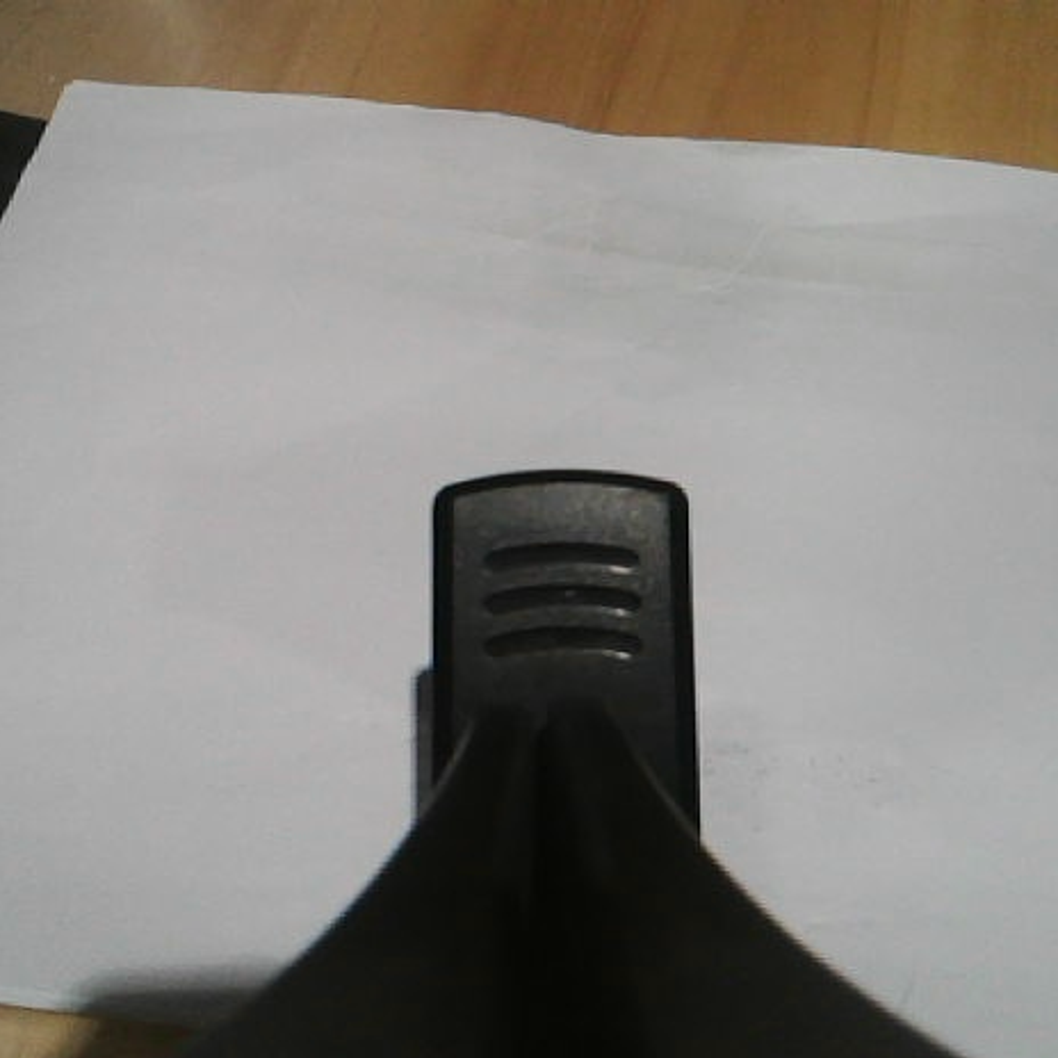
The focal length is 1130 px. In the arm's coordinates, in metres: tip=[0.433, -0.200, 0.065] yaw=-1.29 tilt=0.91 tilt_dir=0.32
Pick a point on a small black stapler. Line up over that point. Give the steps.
Small black stapler: at (566, 628)
Where the gripper would land: (550, 917)
Offset right in the picture ≈ 0.003 m
Offset up in the picture ≈ 0.017 m
Picture right, in the arm's axes = (cos(yaw), sin(yaw)) = (cos(-1.29), sin(-1.29)) = (0.277, -0.961)
Picture up, in the arm's axes = (-sin(yaw), cos(yaw)) = (0.961, 0.277)
Move = offset right × picture right + offset up × picture up = 0.003 × (0.277, -0.961) + 0.017 × (0.961, 0.277) = (0.017, 0.002) m
Target = tip + move = (0.433, -0.200) + (0.017, 0.002) = (0.450, -0.198) m
Length of the move = √(0.017² + 0.002²) = 0.017 m
Lined up before moving (within 0.02 m)? 0.017 < 0.02, so yes
